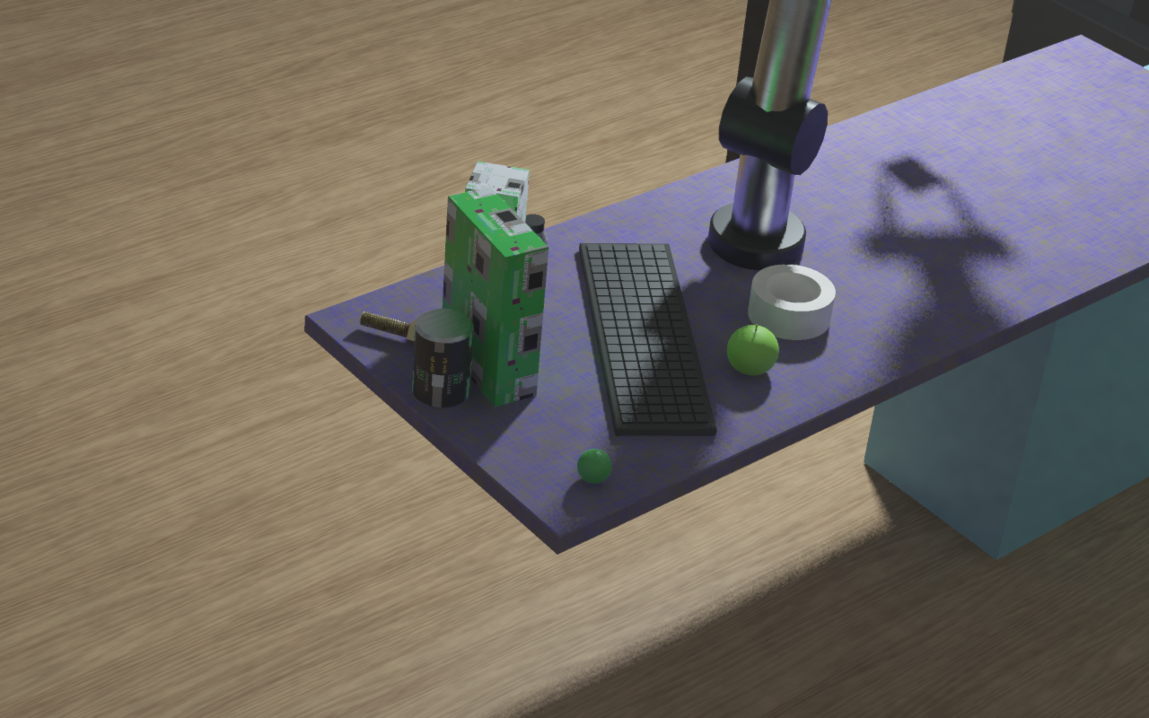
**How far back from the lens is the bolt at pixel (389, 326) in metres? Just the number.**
2.85

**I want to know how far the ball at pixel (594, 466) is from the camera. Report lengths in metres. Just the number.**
2.62

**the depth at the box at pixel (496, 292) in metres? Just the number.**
2.67

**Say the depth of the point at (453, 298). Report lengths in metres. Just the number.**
2.79

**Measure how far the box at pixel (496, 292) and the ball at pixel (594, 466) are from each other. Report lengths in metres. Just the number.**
0.25

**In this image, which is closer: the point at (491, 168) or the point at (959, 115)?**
point at (491, 168)

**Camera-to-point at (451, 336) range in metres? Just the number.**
2.69

